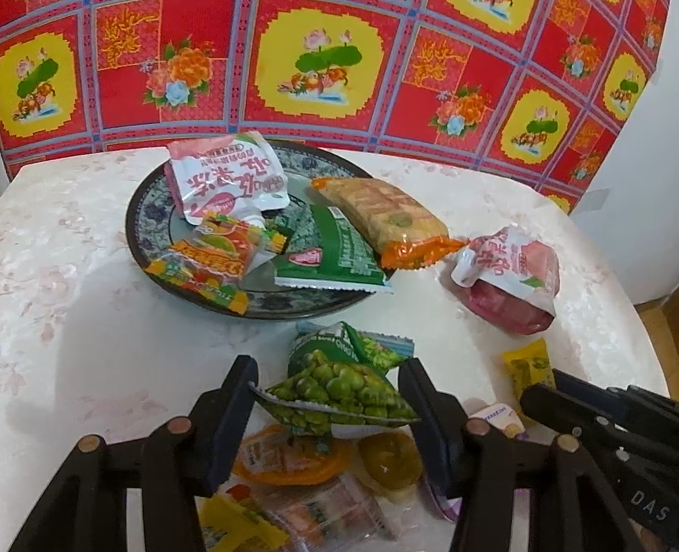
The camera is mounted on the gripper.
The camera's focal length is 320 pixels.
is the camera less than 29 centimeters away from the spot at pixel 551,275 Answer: Yes.
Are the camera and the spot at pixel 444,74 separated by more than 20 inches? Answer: No.
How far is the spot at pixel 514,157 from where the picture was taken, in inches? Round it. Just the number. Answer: 15
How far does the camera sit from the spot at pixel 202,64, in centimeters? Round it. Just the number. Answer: 22
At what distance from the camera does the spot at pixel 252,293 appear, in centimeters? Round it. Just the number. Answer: 16
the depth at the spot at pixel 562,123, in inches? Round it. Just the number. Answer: 13
